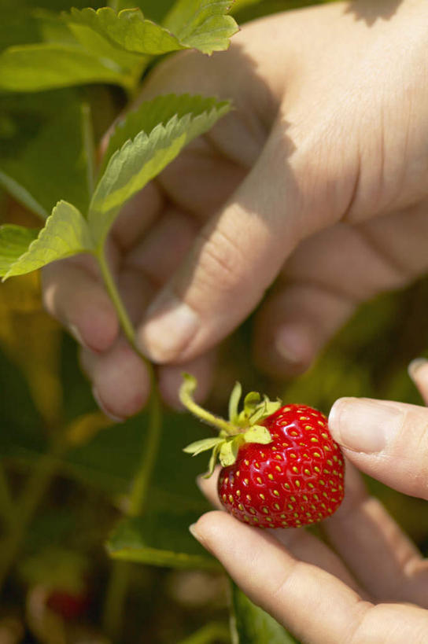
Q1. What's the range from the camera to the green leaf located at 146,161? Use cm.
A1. 23.8 cm

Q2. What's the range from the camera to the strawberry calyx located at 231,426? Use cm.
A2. 24.8 cm

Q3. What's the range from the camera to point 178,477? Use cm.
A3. 33.3 cm

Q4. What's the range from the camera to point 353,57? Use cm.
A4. 26.7 cm

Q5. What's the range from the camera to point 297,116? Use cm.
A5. 26.6 cm

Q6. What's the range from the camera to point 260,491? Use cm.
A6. 24.1 cm

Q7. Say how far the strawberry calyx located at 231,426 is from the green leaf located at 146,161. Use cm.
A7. 6.8 cm

